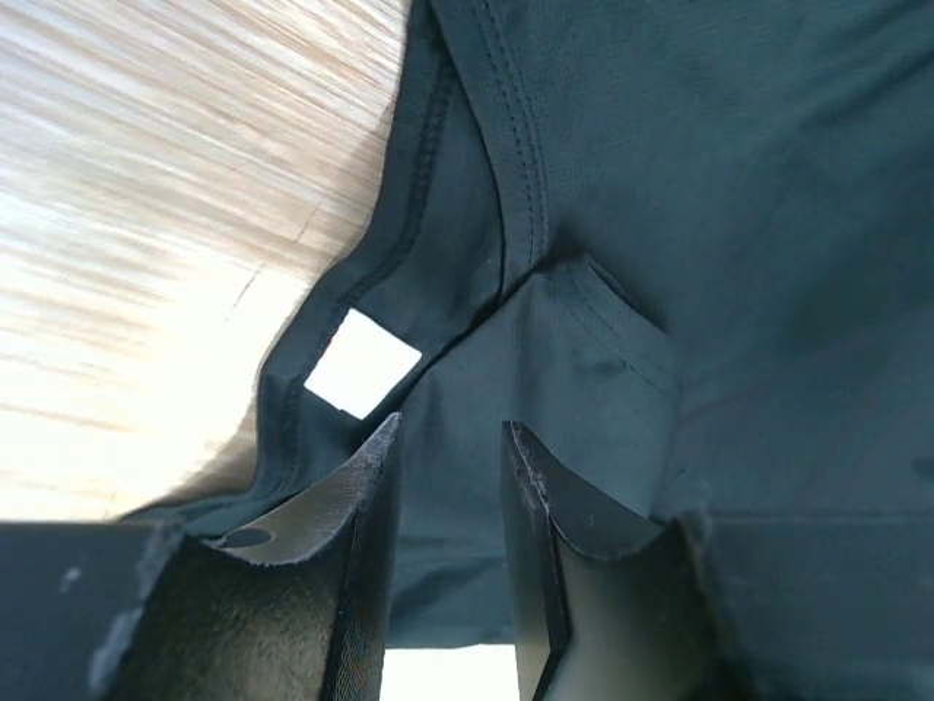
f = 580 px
(1) Tell me the x, y, z offset in m from the gripper's fingertips to the white label, along camera axes x right, y down, z forward.
Solution: (-0.028, -0.016, 0.028)
